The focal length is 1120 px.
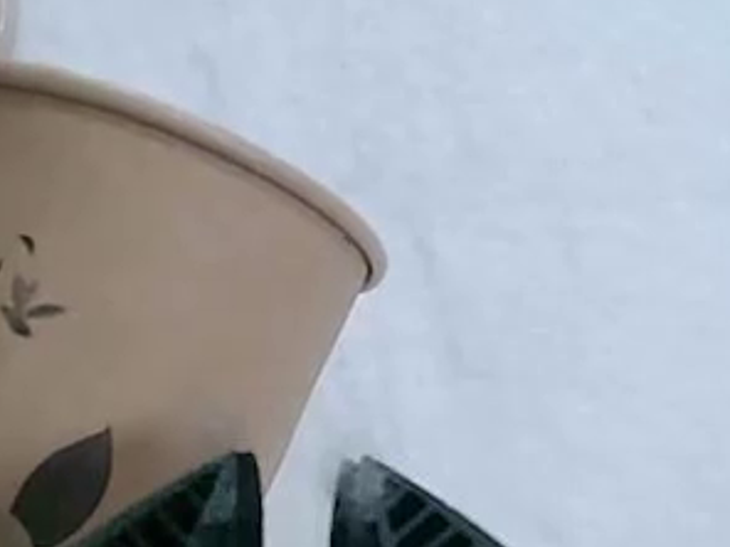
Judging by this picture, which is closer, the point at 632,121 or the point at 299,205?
the point at 299,205

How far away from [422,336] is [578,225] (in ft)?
0.122

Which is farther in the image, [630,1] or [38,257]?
[630,1]

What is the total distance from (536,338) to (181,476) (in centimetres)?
9.5

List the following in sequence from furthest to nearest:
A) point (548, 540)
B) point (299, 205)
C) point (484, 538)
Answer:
point (548, 540) → point (299, 205) → point (484, 538)

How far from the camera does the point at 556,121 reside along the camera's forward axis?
0.219 metres

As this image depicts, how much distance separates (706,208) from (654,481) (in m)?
0.054

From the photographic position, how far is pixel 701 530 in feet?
0.670

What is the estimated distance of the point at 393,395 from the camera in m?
0.202

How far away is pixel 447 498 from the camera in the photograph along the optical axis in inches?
7.84

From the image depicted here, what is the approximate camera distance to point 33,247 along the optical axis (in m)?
0.132

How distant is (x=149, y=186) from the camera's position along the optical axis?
5.24 inches

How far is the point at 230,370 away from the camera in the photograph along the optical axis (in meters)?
0.142

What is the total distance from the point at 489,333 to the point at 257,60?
0.222ft

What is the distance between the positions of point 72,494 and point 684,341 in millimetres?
125

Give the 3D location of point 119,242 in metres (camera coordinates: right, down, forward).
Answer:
(-0.029, -0.004, 0.133)

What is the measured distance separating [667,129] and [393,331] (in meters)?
0.067

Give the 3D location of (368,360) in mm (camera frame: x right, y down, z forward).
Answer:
(1, 16, 203)

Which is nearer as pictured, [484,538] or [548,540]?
[484,538]

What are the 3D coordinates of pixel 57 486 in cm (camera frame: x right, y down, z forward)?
(-3.7, 2.6, 13.1)

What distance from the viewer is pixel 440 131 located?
8.48 inches

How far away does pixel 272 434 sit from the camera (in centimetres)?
15.4

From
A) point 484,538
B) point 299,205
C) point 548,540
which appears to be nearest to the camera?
point 484,538
